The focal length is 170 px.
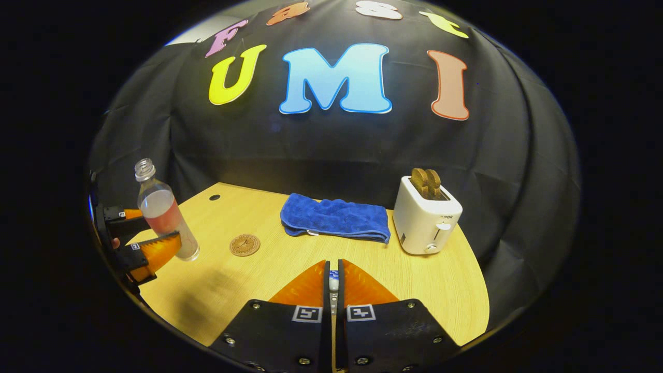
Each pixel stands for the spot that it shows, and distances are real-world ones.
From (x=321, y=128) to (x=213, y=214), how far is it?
0.54 meters

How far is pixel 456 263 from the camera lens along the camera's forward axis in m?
0.31

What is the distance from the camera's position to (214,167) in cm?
67.5

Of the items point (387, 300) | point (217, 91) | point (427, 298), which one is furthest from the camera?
point (217, 91)

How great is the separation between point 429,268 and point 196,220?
2.554 feet

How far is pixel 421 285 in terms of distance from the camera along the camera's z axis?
27.2 cm

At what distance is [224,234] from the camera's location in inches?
16.60

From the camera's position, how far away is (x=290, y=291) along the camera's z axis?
87 millimetres

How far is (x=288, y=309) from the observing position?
0.203 feet

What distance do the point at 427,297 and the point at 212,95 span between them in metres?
1.07

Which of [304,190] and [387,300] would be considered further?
[304,190]

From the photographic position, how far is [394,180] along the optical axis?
533 mm

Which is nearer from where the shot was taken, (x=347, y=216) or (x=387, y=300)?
(x=387, y=300)

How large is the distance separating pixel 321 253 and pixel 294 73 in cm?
63.5

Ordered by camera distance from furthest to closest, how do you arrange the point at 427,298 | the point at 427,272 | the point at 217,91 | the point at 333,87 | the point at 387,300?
the point at 217,91
the point at 333,87
the point at 427,272
the point at 427,298
the point at 387,300

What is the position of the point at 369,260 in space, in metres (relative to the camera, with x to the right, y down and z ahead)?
(0.091, 0.193, 0.369)

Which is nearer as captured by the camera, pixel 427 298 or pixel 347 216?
pixel 427 298

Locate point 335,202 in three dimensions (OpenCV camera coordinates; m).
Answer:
(0.009, 0.043, 0.542)

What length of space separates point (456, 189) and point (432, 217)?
1.034 feet

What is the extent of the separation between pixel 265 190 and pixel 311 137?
346 mm

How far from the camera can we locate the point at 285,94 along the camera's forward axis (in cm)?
45.8

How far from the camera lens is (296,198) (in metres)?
0.56

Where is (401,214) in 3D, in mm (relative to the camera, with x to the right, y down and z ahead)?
(199, 77, 447)
